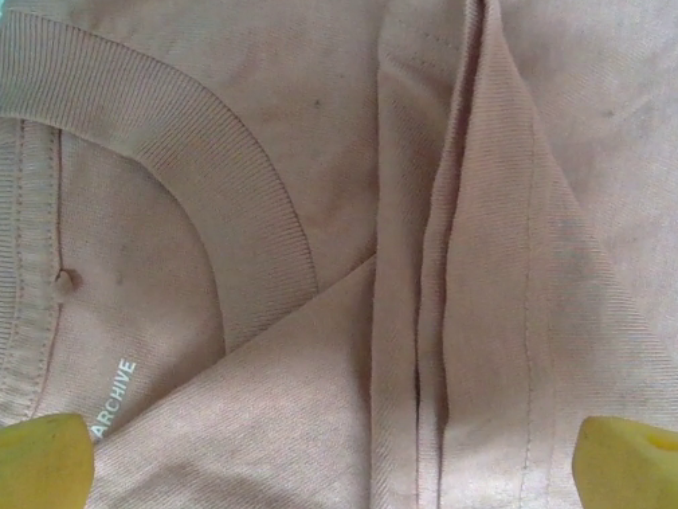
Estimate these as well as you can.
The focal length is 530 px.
> Tell me the distance between the camera and pixel <595, 188>. (Unit: mm) No need to be exact.
127 mm
> Tell me the distance between the camera and pixel <247, 445>. (Unit: mm) No need to be exact.
127 mm
> Tell me the distance between the camera and pixel <301, 22>. (Unit: mm) No need to be exact.
124 mm
> Tell me the distance between the camera and pixel <445, 372>. (Unit: mm) No need to be exact.
126 mm
> Tell me the distance between the camera and pixel <348, 426>. (Unit: mm) No need to be exact.
128 mm
> Tell me the distance between the camera and pixel <373, 250>. (Unit: mm) No need to be exact.
126 mm
> What distance is pixel <287, 136> from the camera at? (Unit: mm) No need to be exact.
125 mm
> If I drew a straight line from pixel <595, 188> to pixel <247, 445>, how long would it be? (Unit: mm) No need to be exact.
103 mm
